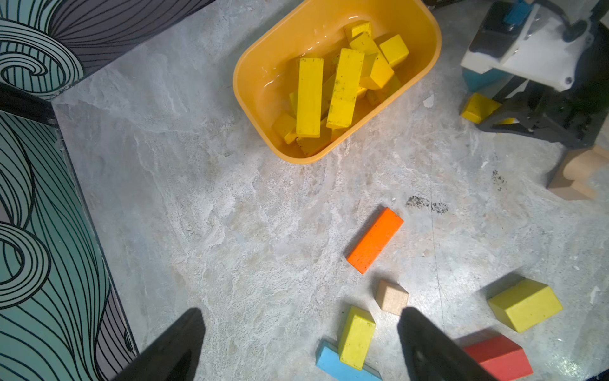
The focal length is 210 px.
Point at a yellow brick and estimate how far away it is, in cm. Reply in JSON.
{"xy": [360, 326], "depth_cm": 26.9}
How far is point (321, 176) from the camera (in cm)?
31.6
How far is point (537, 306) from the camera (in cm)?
25.4
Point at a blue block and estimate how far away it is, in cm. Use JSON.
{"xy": [328, 363], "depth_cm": 28.2}
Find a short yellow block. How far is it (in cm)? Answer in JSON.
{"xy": [527, 303], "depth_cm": 25.4}
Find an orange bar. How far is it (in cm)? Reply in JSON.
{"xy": [388, 224], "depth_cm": 28.9}
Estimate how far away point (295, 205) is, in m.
0.317
